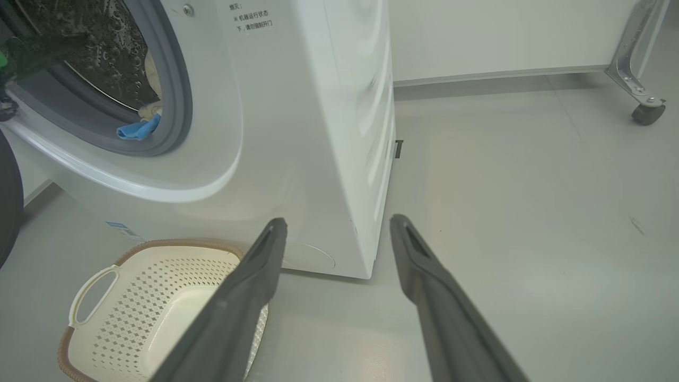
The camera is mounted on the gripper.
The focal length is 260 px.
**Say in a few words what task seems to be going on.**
Doing laundry

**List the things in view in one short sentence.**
There is a white washing machine with some cloth in its opening, a cream basket with a brown rim, a metal leg with a dark wheel, and two dark gripper fingers above a grey floor.

**Could you estimate how far the spot at pixel (x=607, y=194) is from the camera? Round it.**
19 inches

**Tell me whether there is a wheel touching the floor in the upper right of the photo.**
Yes, a dark caster wheel on a metal leg rests on the floor there.

**How far off is the washing machine at pixel (x=297, y=106) from the grey rubber gasket at pixel (x=183, y=101)? Round it.**
6 inches

